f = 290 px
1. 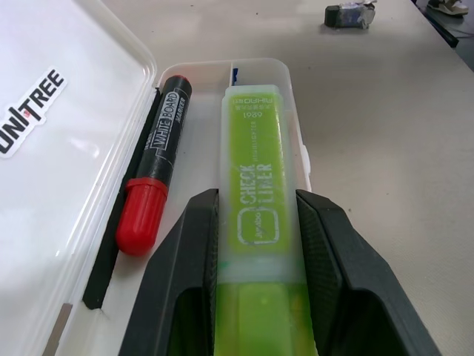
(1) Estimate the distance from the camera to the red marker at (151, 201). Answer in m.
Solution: 0.125 metres
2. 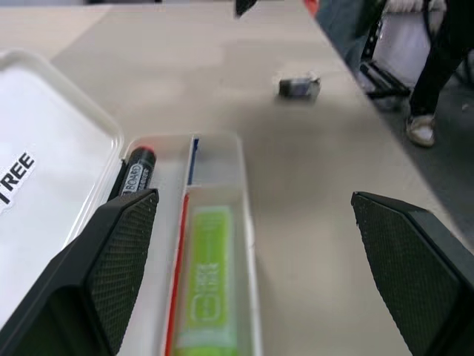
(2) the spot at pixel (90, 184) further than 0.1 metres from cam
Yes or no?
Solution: Yes
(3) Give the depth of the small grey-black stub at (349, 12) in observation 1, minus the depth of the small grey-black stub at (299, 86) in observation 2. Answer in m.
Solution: -0.040 metres
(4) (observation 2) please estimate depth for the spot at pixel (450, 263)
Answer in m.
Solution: 0.060 metres
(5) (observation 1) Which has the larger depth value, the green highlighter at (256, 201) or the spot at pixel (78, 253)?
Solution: The spot at pixel (78, 253)
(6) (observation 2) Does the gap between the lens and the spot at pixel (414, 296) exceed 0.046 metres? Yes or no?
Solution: Yes
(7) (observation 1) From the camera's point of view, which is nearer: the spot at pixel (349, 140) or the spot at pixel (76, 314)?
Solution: The spot at pixel (76, 314)
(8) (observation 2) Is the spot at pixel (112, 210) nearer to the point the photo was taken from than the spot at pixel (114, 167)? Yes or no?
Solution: Yes
